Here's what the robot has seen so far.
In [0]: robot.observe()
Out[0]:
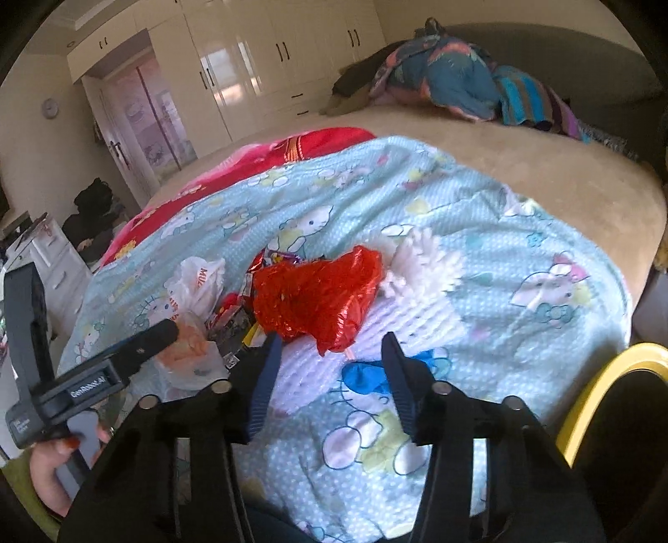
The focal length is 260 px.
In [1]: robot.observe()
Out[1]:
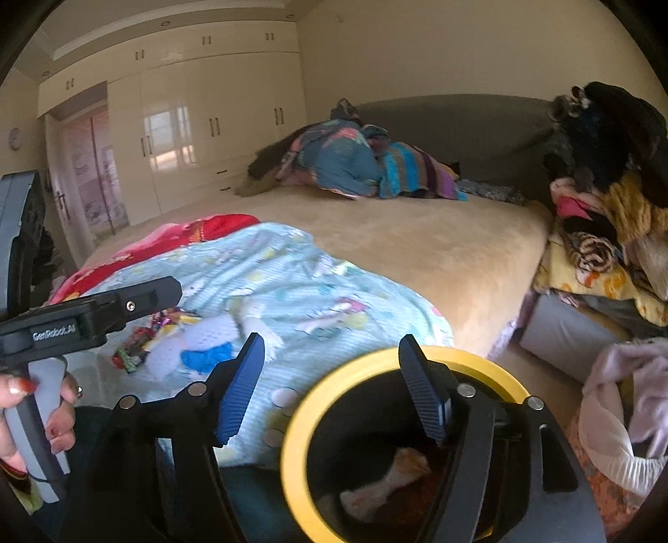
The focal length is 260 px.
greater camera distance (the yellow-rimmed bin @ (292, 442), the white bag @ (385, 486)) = white bag
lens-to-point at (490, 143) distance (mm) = 1097
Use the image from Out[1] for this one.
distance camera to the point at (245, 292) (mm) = 473
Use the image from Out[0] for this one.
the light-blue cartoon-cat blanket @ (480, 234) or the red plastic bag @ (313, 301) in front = red plastic bag
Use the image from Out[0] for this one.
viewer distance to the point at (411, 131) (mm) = 732
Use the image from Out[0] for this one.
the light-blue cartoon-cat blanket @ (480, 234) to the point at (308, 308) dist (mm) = 220
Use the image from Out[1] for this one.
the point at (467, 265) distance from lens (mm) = 515
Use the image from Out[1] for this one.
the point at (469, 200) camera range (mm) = 1011
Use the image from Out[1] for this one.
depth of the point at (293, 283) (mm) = 478
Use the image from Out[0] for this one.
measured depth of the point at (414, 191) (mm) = 343
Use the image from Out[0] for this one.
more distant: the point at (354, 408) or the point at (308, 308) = point at (354, 408)
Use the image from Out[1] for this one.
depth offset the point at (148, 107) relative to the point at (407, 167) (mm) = 673
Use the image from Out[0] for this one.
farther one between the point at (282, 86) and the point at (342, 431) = point at (282, 86)
